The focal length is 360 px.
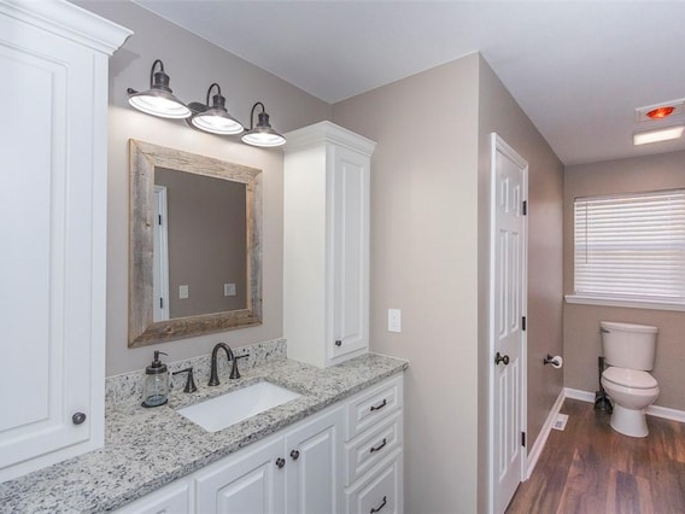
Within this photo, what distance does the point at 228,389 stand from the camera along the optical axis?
1596 millimetres

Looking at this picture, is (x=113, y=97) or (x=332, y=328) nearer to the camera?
(x=113, y=97)

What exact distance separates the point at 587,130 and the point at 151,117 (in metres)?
3.01

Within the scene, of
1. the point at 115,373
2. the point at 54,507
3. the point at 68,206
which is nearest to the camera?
the point at 54,507

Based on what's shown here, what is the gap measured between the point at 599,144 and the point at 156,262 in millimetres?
3510

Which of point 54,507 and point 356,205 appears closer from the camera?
point 54,507

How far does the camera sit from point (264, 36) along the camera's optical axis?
5.46ft

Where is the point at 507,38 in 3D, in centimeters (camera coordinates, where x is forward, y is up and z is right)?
(163, 100, 75)

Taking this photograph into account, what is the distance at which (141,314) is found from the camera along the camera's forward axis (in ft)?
4.78

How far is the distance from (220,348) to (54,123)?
3.56 feet

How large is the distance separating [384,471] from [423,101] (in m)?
1.94

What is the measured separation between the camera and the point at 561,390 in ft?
11.9

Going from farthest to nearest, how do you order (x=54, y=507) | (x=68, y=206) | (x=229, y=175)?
(x=229, y=175)
(x=68, y=206)
(x=54, y=507)

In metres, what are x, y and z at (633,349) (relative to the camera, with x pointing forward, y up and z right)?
(3.24, -0.84, 2.66)

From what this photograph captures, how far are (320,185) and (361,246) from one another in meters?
0.44

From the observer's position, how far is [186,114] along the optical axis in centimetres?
147

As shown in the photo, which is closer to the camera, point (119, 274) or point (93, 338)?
point (93, 338)

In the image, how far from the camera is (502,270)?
2.02 metres

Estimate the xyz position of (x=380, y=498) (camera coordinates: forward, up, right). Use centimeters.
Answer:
(178, -120, 19)

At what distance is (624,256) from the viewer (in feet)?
11.4

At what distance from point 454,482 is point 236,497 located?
1.16 metres

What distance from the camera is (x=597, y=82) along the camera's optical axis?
202 centimetres

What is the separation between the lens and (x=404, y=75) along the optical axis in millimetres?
1971
